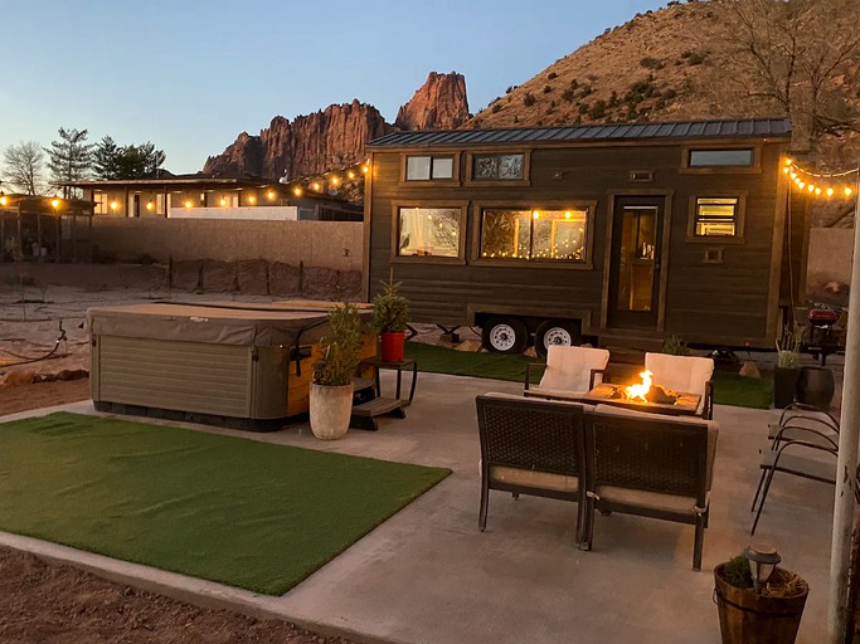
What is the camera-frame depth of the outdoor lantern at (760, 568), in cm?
273.6
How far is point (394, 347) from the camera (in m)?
7.773
